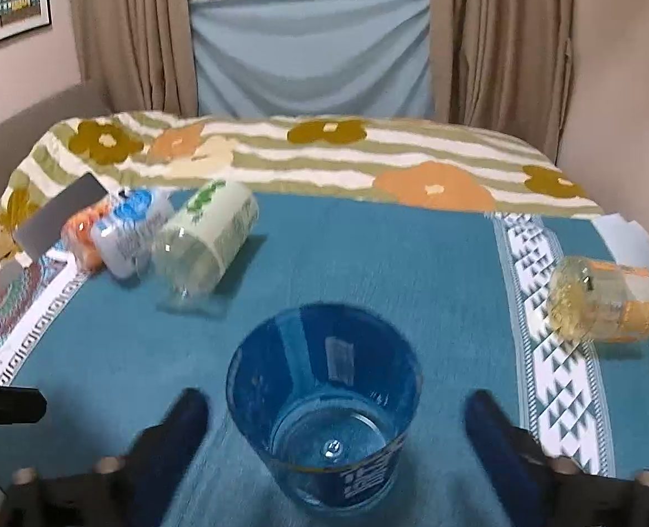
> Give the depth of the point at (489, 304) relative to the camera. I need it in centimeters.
23.8
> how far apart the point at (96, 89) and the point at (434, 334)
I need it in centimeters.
186.3
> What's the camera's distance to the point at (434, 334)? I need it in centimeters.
22.0
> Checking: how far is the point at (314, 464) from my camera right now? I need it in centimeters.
15.4
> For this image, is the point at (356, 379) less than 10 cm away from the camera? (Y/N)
N
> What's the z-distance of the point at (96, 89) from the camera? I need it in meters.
1.268
